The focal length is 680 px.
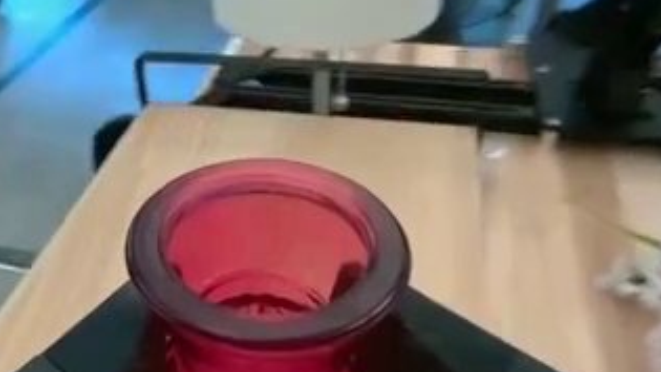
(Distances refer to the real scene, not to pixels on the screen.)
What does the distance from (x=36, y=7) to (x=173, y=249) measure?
3.596 m

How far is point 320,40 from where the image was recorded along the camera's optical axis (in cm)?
42.7

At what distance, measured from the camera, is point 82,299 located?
0.276 meters

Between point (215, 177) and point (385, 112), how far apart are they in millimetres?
615

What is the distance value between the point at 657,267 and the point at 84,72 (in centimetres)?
253.5

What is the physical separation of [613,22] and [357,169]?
0.368 meters

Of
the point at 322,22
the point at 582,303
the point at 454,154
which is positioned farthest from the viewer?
the point at 582,303

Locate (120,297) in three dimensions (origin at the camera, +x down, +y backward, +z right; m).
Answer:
(0.015, -0.090, -0.029)

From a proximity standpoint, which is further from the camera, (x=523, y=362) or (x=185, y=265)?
(x=185, y=265)

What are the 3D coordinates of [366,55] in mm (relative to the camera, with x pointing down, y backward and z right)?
(-154, -827, 39)

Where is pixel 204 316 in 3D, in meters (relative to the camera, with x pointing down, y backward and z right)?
(0.016, -0.083, -0.016)

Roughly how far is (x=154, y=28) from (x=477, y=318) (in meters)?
2.986

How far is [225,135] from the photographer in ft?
1.270

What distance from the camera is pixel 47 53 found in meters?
2.813

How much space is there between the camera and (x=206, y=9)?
3220 mm

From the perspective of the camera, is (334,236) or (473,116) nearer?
(334,236)

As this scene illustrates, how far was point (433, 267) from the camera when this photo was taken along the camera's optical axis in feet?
0.996

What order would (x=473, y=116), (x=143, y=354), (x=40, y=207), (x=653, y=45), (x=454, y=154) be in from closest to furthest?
(x=143, y=354) < (x=454, y=154) < (x=653, y=45) < (x=473, y=116) < (x=40, y=207)

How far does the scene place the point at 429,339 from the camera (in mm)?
82

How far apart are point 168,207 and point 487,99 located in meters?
0.657

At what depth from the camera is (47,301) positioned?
27.3 centimetres

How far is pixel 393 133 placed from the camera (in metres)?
0.393

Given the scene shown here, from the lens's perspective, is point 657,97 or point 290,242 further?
point 657,97
